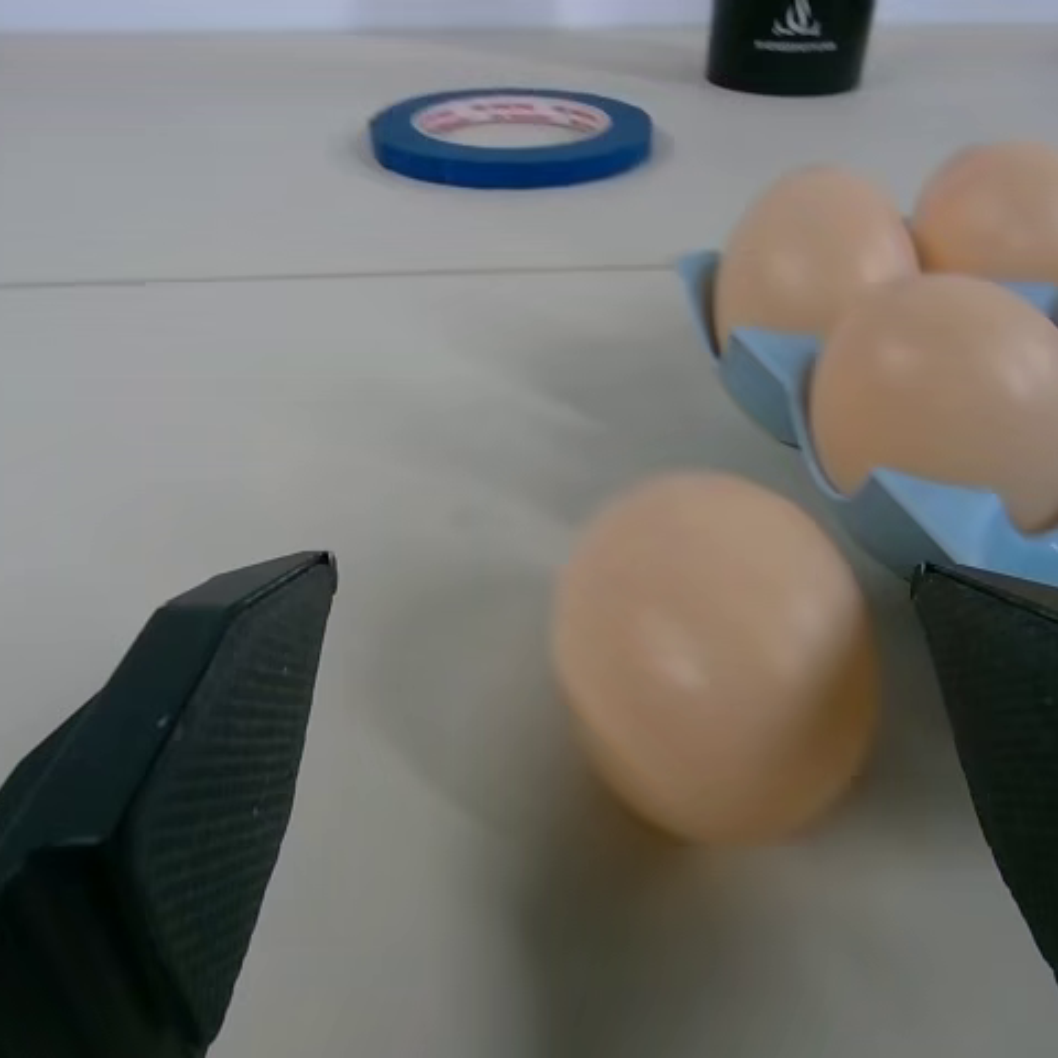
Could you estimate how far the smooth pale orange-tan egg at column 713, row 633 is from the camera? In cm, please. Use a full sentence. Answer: Along the camera's viewing axis, the smooth pale orange-tan egg at column 713, row 633 is 9.8 centimetres out.
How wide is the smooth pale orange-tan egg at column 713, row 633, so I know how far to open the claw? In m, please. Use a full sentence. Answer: The width of the smooth pale orange-tan egg at column 713, row 633 is 0.037 metres.
